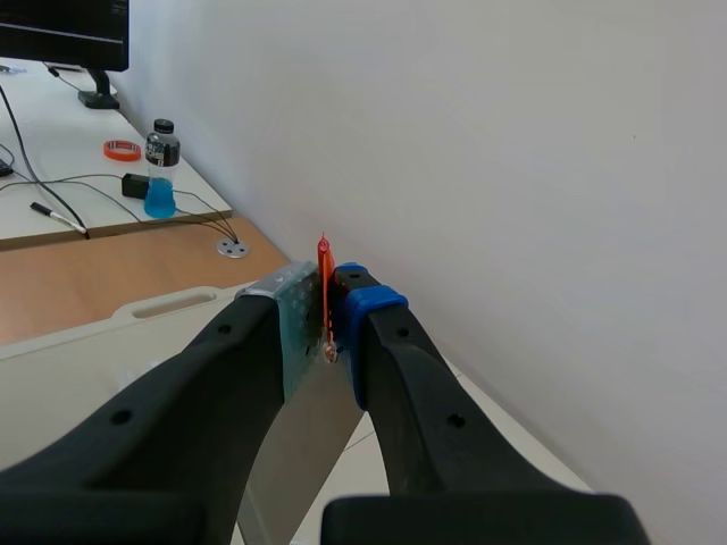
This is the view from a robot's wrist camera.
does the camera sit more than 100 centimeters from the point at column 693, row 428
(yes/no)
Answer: No
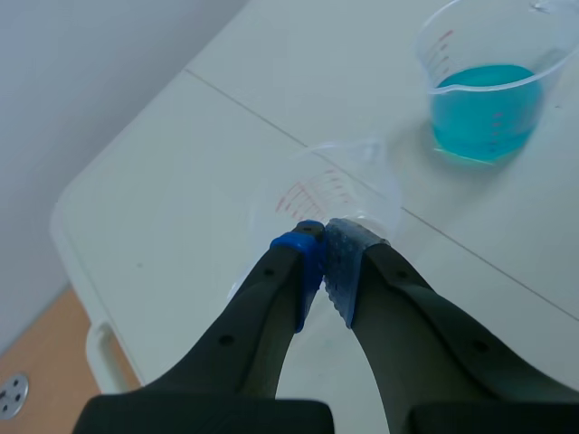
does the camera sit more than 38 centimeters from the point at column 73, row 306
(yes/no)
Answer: Yes
